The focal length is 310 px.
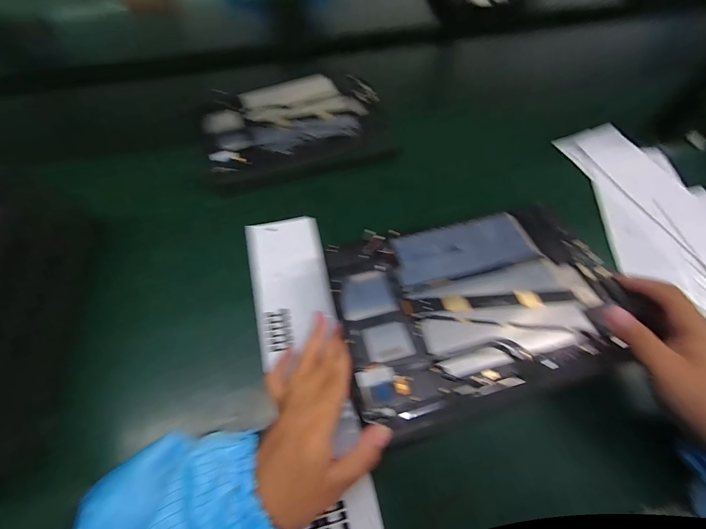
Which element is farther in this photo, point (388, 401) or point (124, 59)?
point (124, 59)

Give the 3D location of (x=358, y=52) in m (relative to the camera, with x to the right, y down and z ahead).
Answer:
(0.018, -0.745, 1.096)

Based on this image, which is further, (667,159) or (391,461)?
(667,159)

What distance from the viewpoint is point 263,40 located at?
44.98 inches

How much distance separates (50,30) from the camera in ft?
3.524

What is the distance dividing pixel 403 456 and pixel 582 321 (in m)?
0.221

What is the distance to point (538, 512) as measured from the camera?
0.937 ft

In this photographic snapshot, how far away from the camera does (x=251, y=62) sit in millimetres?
1227

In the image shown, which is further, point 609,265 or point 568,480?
point 609,265

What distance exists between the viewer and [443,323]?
0.835ft

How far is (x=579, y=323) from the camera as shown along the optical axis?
26.3 cm

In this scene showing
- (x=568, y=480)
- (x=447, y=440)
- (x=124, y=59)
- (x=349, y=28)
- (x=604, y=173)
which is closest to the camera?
(x=568, y=480)

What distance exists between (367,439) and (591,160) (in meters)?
0.447

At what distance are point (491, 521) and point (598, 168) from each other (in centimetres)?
43.0

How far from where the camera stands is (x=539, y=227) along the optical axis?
12.22 inches

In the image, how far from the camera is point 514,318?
0.860 feet

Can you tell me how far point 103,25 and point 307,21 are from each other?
691 mm

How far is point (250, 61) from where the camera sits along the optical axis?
122.2 cm

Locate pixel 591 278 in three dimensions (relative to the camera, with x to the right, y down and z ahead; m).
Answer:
(0.213, 0.012, 0.279)

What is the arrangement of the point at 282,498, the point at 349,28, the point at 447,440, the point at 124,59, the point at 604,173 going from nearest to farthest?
the point at 282,498
the point at 447,440
the point at 604,173
the point at 349,28
the point at 124,59

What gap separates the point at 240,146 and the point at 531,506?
498 mm

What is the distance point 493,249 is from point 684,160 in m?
0.377

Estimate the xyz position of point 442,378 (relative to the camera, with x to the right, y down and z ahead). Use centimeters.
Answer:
(6.6, 8.4, 23.0)
